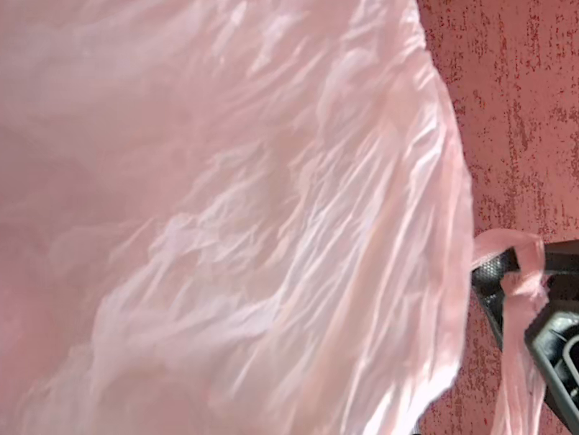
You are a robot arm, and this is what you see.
(1) The spot at 567,148 — depth?
Solution: Approximately 617 millimeters
(2) depth from camera for the spot at 471,6
Solution: Approximately 645 millimeters
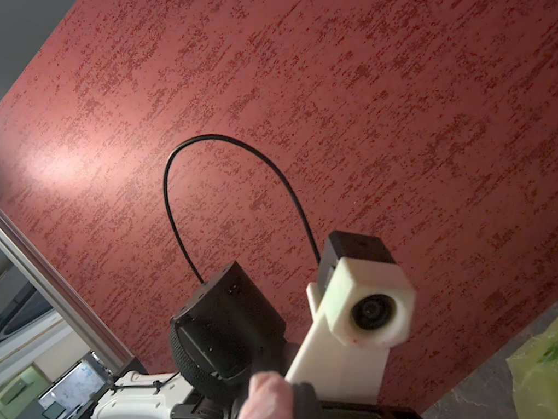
(3) The spot at 435,338 — depth?
Solution: Approximately 678 millimeters
(4) depth from camera for the spot at 70,247
Solution: Approximately 741 millimeters
